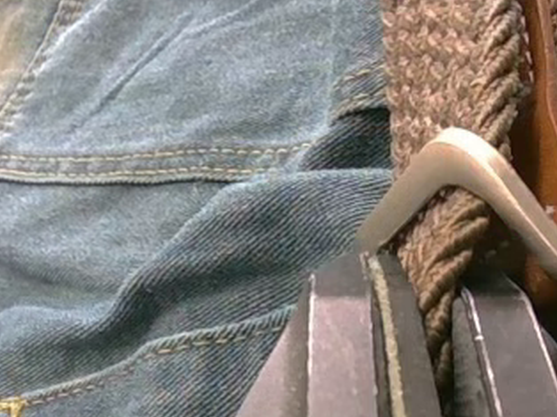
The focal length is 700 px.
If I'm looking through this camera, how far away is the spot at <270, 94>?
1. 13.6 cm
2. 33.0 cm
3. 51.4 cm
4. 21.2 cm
4
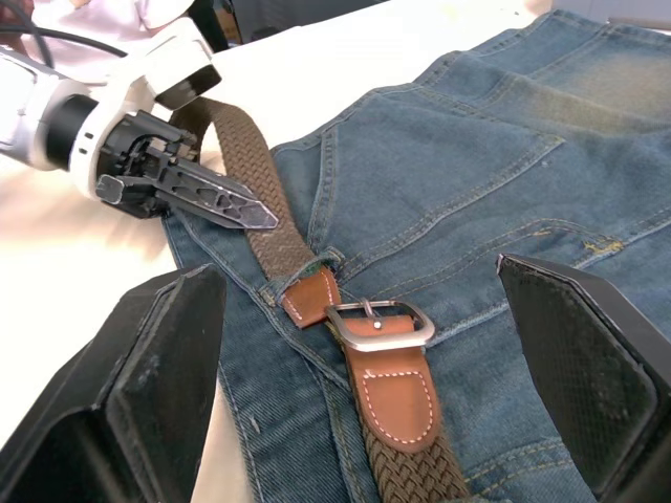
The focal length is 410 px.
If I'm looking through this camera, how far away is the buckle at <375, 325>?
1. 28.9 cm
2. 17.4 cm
2
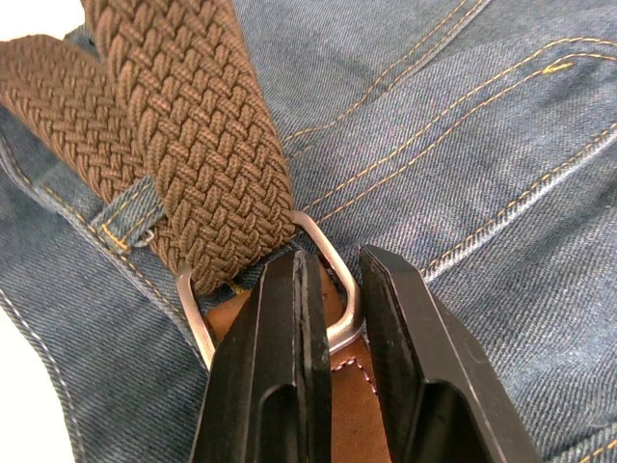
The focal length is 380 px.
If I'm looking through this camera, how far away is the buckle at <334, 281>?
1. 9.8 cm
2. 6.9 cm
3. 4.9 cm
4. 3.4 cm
1
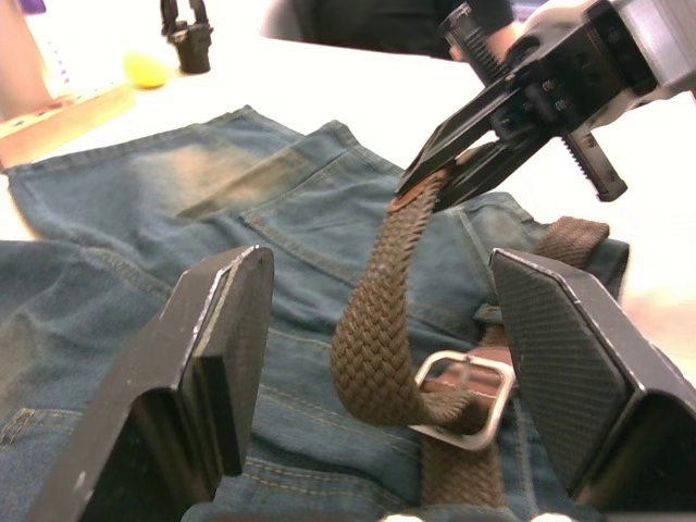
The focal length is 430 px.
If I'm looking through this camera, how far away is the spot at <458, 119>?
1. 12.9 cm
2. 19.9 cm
2
